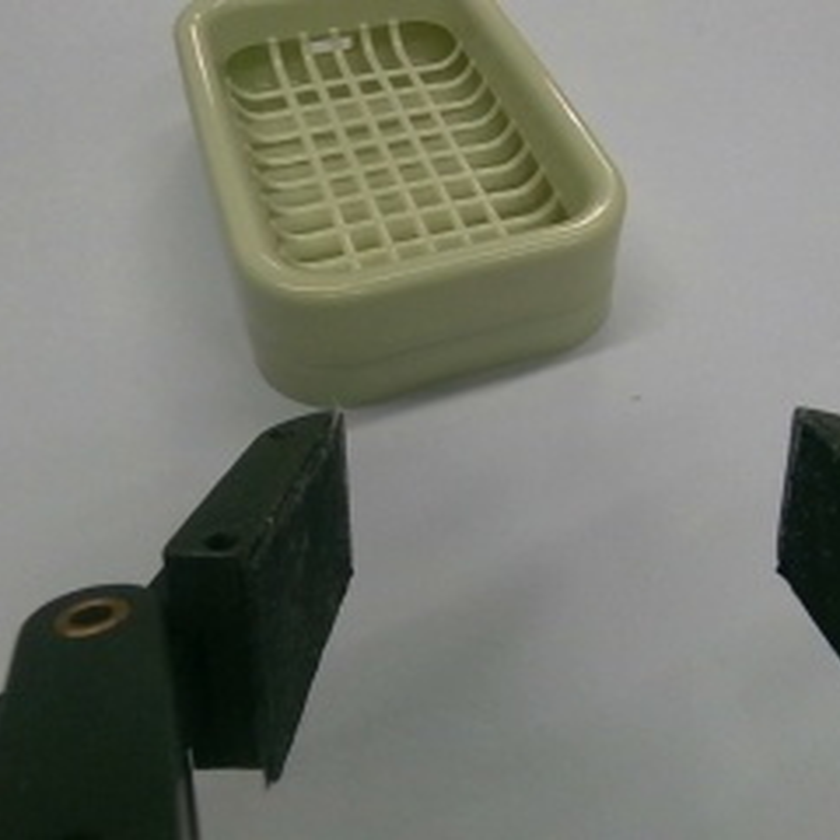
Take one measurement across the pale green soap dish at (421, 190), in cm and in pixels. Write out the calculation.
Real size ≈ 8.2 cm
Opposite edges: (226, 216), (582, 123)
Apparent size = sqrt((582 - 226)^2 + (216 - 123)^2) = 368 px
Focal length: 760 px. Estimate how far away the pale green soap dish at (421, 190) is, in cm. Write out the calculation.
Distance from the camera = focal length * real size / apparent size = 760 * 8.2 / 368 = 16.9 cm
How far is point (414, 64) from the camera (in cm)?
21.7
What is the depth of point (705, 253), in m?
0.198
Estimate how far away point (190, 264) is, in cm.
18.8
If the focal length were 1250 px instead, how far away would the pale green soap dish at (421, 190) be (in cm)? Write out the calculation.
Distance from the camera = focal length * real size / apparent size = 1250 * 8.2 / 368 = 27.9 cm
